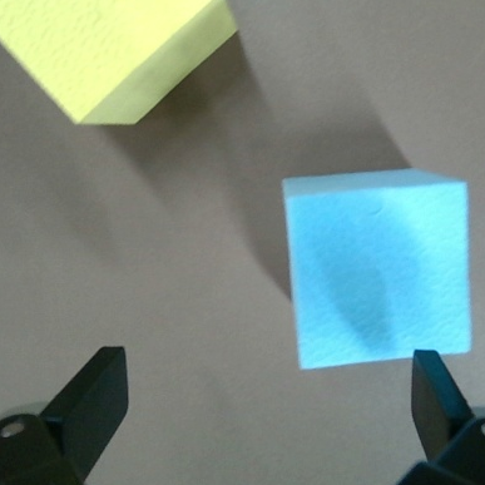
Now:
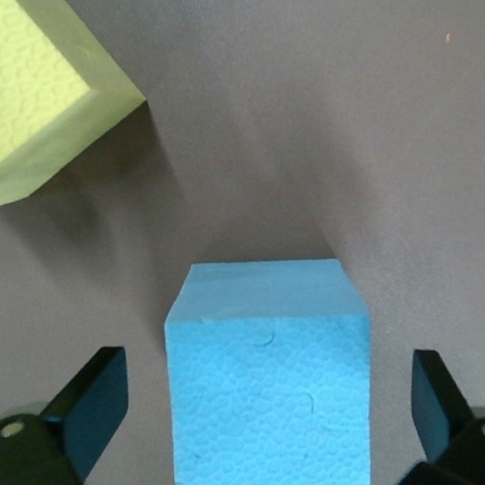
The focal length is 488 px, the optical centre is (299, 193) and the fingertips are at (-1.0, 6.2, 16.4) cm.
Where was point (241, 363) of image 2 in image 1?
[354, 230]
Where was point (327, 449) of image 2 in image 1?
[432, 308]
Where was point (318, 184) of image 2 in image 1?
[391, 101]
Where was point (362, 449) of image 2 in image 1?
[463, 307]
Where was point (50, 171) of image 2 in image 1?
[161, 93]
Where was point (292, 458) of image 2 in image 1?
[401, 317]
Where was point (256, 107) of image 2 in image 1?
[334, 32]
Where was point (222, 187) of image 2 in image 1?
[305, 108]
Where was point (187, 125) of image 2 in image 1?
[274, 52]
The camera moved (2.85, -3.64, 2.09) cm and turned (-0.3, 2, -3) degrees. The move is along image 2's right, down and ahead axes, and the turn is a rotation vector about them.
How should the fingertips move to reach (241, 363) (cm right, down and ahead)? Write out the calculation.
Match in image 1: (354, 230)
Lens distortion: small
Corrected for the turn = (354, 230) rotated by (0.3, -2, 3) degrees = (335, 230)
Disparity in y = 230 - 363 = -133 px
Pixels from centre = 230 - 193 = 37 px
Depth = (focal length × move down - pixels from centre × move ahead) / disparity = (488 × (-3.64) - 37 × 2.09) / (-133) = (-1776.32 - 77.33) / (-133) = -1853.65 / (-133) = 13.9 cm
Right of the camera = (x - centre x) × depth / focal length = (241 - 299) × 13.9 / 488 = -1.7 cm
Down from the camera = (y - centre y) × depth / focal length = (363 - 193) × 13.9 / 488 = 4.8 cm
Offset = (right, down, depth) - fingertips = (-1.7, 4.8, 13.9) - (-1.0, 6.2, 16.4) = (-0.7, -1.4, -2.5) cm
Is that point where the fingertips would close? maybe
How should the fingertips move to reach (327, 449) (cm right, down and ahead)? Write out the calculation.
Match in image 1: (432, 308)
Lens distortion: small
Corrected for the turn = (432, 308) rotated by (0.3, -2, 3) degrees = (408, 311)
Disparity in y = 311 - 449 = -138 px
Pixels from centre = 311 - 193 = 118 px
Depth = (focal length × move down - pixels from centre × move ahead) / disparity = (488 × (-3.64) - 118 × 2.09) / (-138) = (-1776.32 - 246.62) / (-138) = -2022.94 / (-138) = 14.7 cm
Right of the camera = (x - centre x) × depth / focal length = (327 - 299) × 14.7 / 488 = 0.8 cm
Down from the camera = (y - centre y) × depth / focal length = (449 - 193) × 14.7 / 488 = 7.7 cm
Offset = (right, down, depth) - fingertips = (0.8, 7.7, 14.7) - (-1.0, 6.2, 16.4) = (1.8, 1.5, -1.7) cm
Is that point where the fingertips would close? maybe
